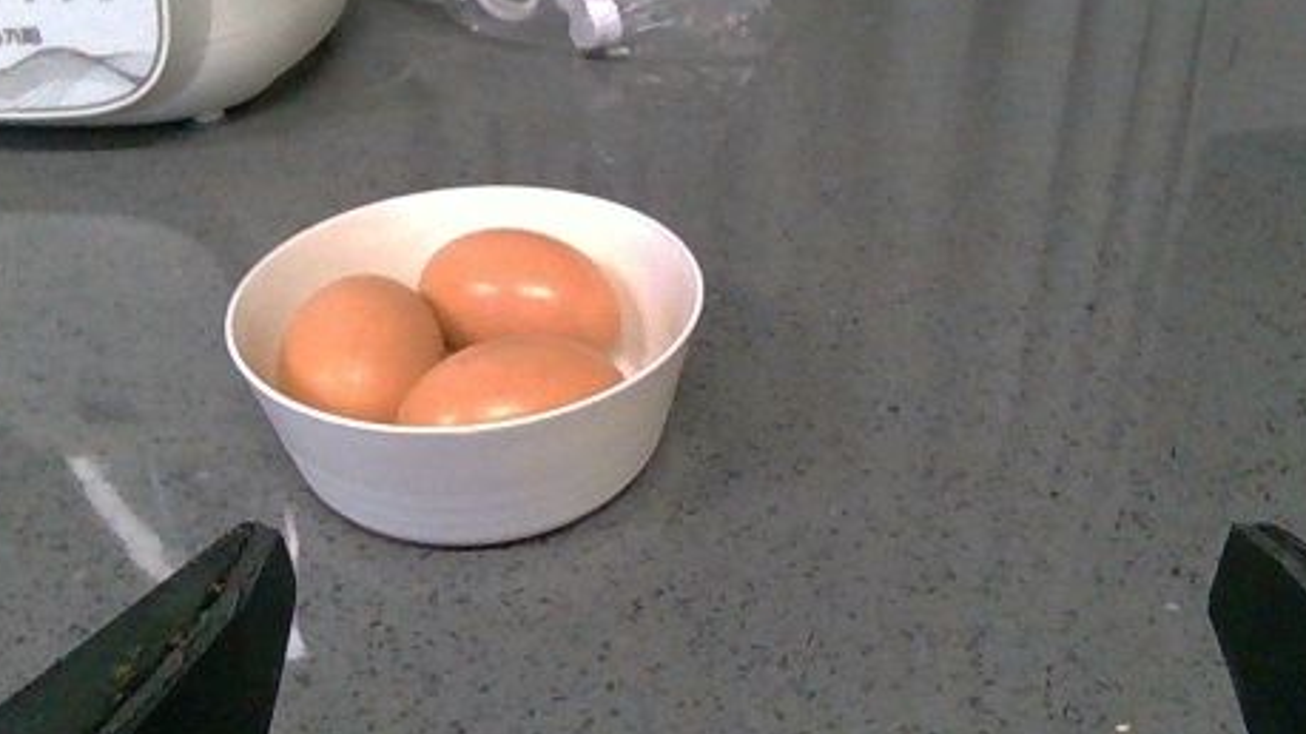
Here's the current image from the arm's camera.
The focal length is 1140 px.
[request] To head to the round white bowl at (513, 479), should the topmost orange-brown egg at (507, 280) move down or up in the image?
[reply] down
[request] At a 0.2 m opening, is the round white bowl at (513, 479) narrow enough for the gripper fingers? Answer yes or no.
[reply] yes
